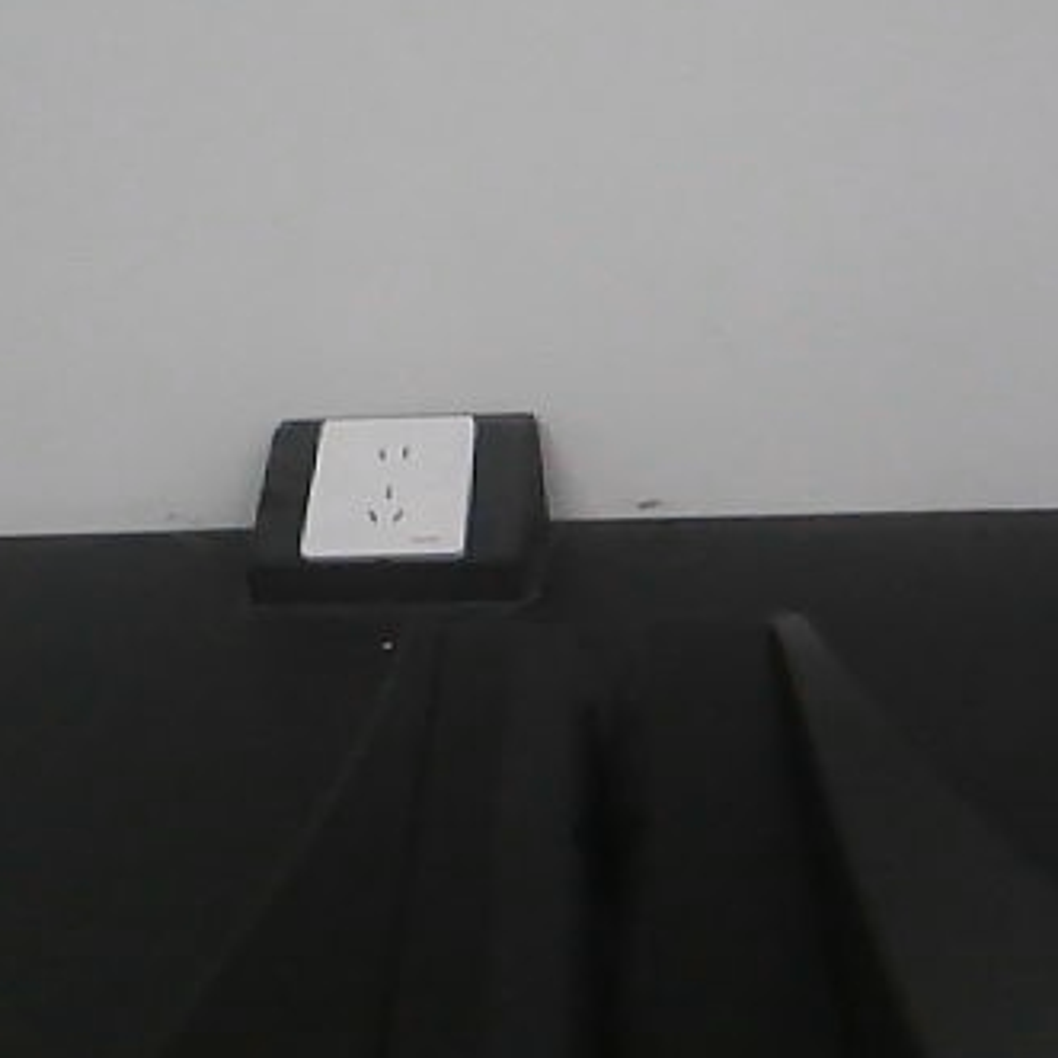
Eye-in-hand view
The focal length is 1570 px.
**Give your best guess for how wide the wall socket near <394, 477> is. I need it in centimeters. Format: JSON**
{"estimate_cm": 8.4}

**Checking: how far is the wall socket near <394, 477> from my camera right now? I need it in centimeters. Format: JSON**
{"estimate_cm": 82.7}

